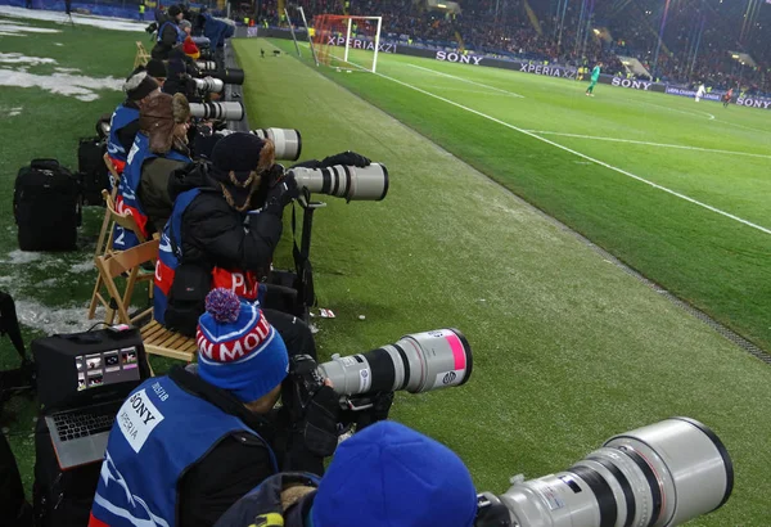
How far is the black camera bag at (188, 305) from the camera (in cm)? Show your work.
Edge pixels: (197, 265), (177, 332)
Physical size ≈ 33.5 cm
Size in pixels = √((197 - 177)² + (332 - 265)²) = 70 px
Focal length ≈ 700 px
Distance from the camera = focal length · physical size / size in pixels = 700 · 33.5 / 70 = 335.0 cm
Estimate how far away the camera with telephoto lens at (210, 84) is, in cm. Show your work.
Edge pixels: (195, 86), (223, 84)
Physical size ≈ 34.6 cm
Size in pixels = √((223 - 195)² + (86 - 84)²) = 28 px
Distance from the camera = focal length · physical size / size in pixels = 700 · 34.6 / 28 = 865.0 cm
